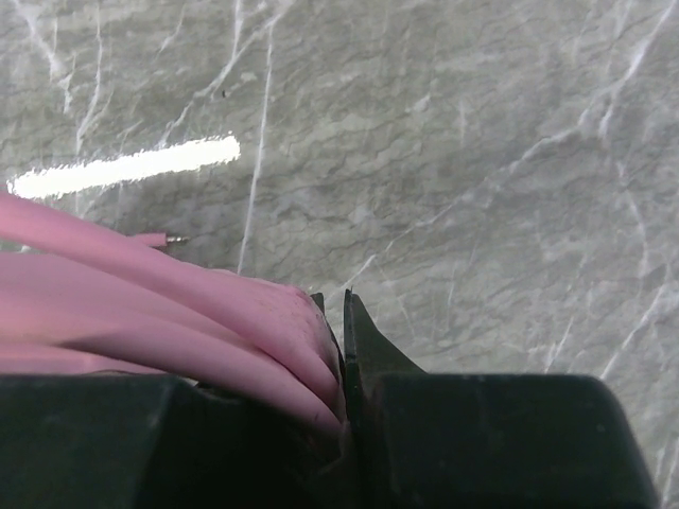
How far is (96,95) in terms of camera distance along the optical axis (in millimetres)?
244

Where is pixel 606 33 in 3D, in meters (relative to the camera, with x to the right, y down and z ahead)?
(0.162, -0.137, 0.258)

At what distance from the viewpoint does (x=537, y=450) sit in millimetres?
30

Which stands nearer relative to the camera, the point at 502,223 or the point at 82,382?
the point at 82,382

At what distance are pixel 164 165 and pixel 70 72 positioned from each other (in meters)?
0.073

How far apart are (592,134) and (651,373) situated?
18.7 cm

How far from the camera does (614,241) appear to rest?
11.28 inches

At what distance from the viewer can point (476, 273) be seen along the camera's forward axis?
0.284 m

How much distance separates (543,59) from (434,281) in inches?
6.14

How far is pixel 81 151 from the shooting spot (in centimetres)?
25.0

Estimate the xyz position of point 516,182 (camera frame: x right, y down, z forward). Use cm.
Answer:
(11.1, -4.6, 27.3)

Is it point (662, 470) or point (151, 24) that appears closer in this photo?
point (151, 24)

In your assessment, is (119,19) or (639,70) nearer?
(119,19)

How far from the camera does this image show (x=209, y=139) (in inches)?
9.99

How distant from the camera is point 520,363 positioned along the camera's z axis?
30.0cm

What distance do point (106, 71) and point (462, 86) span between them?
0.699 feet

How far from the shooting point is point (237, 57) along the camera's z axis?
0.806 feet

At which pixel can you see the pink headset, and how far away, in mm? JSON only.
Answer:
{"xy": [159, 317], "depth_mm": 71}
